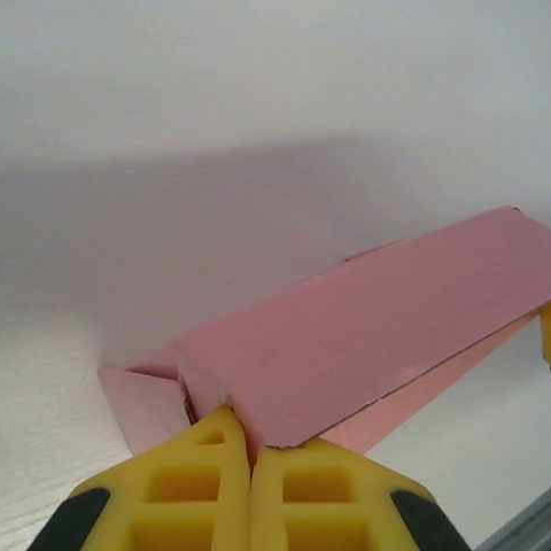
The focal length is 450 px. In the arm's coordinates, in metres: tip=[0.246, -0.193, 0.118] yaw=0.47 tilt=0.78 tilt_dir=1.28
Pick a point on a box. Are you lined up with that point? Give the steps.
Box: pixel (381, 323)
Going straight down, the gripper lands at: (173, 405)
Offset right in the picture ~ 0.031 m
Offset up in the picture ~ 0.024 m
Picture right, in the arm's axes = (cos(yaw), sin(yaw)) = (cos(0.47), sin(0.47)) = (0.892, 0.453)
Picture up, in the arm's axes = (-sin(yaw), cos(yaw)) = (-0.453, 0.892)
Move = offset right * picture right + offset up * picture up = 0.031 * (0.892, 0.453) + 0.024 * (-0.453, 0.892) = (0.017, 0.035) m
Target = tip + move = (0.246, -0.193) + (0.017, 0.035) = (0.263, -0.158) m
Length of the move = sqrt(0.017**2 + 0.035**2) = 0.039 m
Lined up (within 0.02 m)? 0.039 >= 0.02, so no
